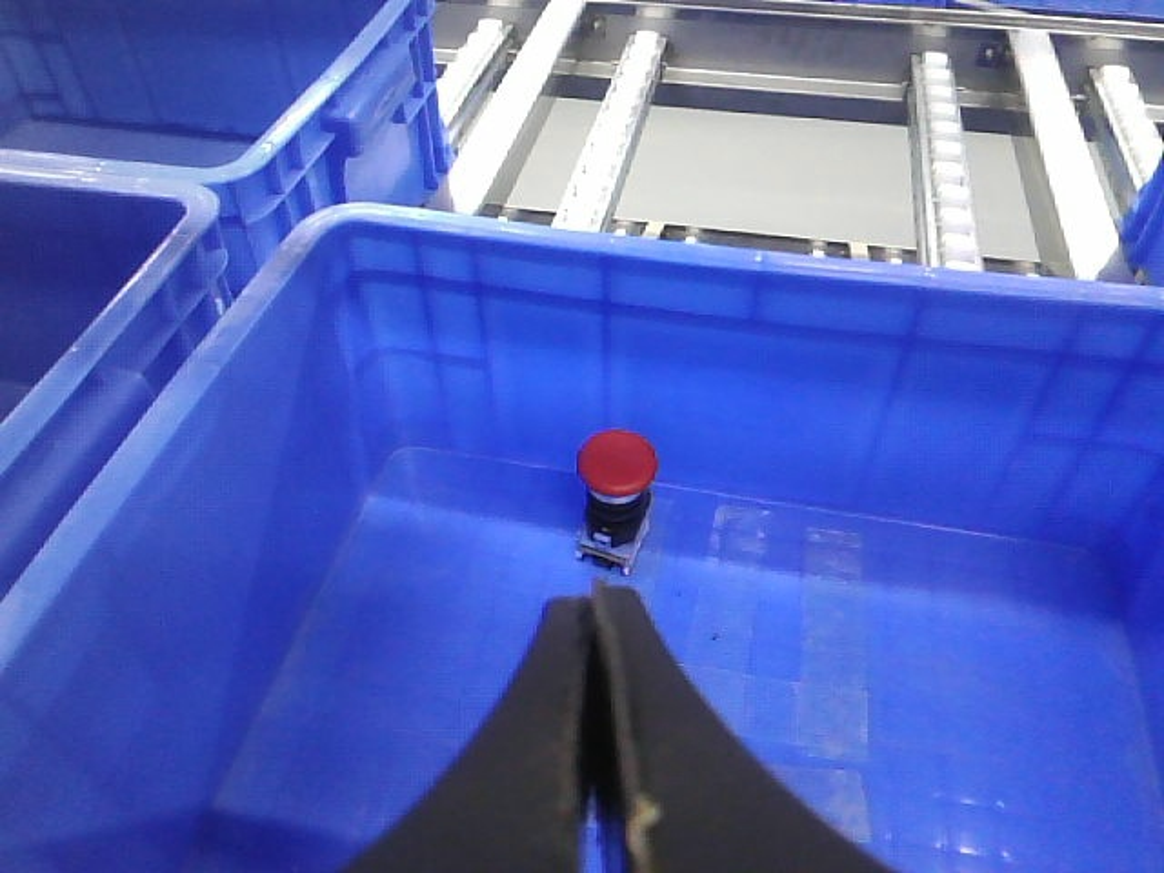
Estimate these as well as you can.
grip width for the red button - 1.5 inches.
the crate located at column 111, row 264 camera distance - 18.9 inches.
